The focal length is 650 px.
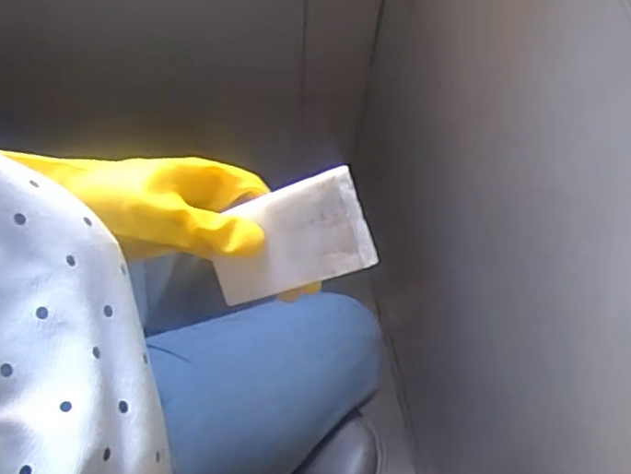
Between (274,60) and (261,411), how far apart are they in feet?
1.667

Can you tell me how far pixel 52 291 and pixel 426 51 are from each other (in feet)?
2.221

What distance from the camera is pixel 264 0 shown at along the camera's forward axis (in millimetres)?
827

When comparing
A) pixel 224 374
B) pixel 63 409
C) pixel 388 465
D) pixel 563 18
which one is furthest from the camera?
pixel 388 465

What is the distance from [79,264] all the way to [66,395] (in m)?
0.063

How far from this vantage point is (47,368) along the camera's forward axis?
26.6 centimetres

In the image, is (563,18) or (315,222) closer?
(315,222)

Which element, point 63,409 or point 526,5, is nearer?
point 63,409

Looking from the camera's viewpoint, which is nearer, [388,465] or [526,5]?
[526,5]

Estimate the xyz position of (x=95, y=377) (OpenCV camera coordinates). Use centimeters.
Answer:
(-9.4, 6.0, 27.3)

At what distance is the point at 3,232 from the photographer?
0.276 metres

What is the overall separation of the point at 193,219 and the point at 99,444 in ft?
0.482

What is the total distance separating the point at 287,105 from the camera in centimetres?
96.9

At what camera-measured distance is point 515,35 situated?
2.503 feet

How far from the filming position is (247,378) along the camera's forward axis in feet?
2.056

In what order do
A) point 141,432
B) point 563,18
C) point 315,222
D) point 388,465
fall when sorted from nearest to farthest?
point 141,432 → point 315,222 → point 563,18 → point 388,465

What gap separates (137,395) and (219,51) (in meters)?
0.677

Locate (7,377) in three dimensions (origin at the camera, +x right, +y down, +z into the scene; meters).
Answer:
(-0.124, 0.056, 0.256)

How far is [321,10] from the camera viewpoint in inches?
33.74

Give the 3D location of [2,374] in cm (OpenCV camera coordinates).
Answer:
(-12.6, 5.5, 25.6)

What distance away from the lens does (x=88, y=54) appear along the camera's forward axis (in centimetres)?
81.4

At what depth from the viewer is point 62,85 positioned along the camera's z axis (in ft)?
2.763

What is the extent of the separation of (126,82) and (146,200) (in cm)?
54.5
